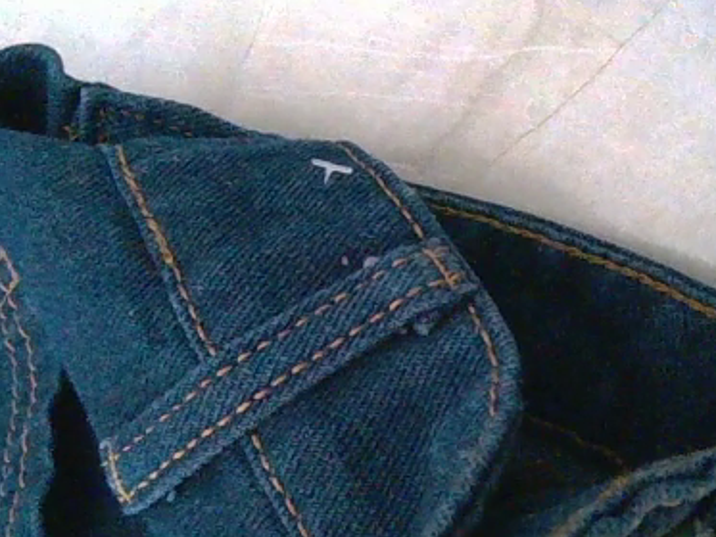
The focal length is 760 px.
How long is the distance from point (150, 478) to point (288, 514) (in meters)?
0.022

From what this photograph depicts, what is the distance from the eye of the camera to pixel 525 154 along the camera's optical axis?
0.144 metres

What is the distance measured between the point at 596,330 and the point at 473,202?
0.034 meters

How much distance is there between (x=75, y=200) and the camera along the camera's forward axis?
0.131 meters

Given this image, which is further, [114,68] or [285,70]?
[114,68]

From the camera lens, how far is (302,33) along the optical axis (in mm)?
175

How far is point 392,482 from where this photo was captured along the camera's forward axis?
0.102 metres

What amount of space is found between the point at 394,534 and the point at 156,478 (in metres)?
0.035

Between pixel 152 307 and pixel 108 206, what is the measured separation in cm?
2.1

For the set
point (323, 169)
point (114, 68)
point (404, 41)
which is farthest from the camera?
point (114, 68)

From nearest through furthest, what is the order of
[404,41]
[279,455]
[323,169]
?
[279,455] < [323,169] < [404,41]

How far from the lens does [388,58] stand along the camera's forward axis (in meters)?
0.161

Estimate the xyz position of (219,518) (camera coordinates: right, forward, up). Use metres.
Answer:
(-0.020, 0.106, -0.036)

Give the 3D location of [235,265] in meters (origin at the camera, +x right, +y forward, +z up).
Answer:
(-0.018, 0.117, 0.000)

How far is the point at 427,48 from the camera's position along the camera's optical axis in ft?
0.511

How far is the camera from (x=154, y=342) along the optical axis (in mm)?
116

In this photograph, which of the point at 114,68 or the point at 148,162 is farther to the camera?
the point at 114,68

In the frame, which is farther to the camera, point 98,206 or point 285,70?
point 285,70

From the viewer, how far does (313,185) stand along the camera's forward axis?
4.86 inches

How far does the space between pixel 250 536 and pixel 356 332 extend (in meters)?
0.032

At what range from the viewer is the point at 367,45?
165 mm

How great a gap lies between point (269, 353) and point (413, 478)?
2.7 centimetres

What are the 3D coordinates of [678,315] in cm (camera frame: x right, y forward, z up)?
(5.4, 12.3, -0.8)
